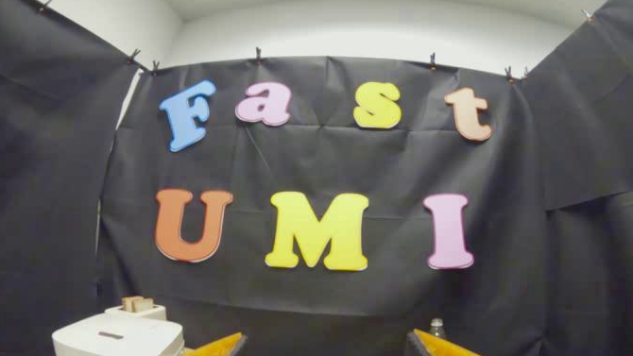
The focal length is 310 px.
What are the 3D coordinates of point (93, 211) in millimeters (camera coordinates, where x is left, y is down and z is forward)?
(926, 113, 989)

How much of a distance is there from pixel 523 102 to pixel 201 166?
5.000ft

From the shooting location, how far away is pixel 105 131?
111.0 centimetres

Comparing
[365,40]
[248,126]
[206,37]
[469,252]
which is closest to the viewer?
[469,252]

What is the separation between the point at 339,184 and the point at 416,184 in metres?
0.287

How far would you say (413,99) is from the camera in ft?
4.120

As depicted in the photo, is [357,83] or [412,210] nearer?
[412,210]

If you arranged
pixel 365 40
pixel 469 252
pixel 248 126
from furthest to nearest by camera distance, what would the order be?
pixel 365 40 > pixel 248 126 > pixel 469 252

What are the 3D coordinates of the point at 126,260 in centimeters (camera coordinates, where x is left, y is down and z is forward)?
(76.8, 34.0, 98.8)

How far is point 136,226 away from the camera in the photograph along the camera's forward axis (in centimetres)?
105.0

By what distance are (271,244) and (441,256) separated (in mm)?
602

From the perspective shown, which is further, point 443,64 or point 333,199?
point 443,64

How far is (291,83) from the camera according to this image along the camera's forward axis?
128.9 cm

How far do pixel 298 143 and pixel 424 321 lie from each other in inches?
34.88

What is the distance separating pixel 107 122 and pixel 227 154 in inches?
25.19

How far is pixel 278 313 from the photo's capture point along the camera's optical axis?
3.002 ft

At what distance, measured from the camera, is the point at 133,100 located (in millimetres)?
1270

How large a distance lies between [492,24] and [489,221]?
205.4cm

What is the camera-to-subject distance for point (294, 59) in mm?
1341

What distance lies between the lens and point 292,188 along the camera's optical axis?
43.65 inches

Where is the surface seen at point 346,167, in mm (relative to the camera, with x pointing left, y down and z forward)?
(-112, -46, 1135)

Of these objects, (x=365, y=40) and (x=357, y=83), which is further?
(x=365, y=40)

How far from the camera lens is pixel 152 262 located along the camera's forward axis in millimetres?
990
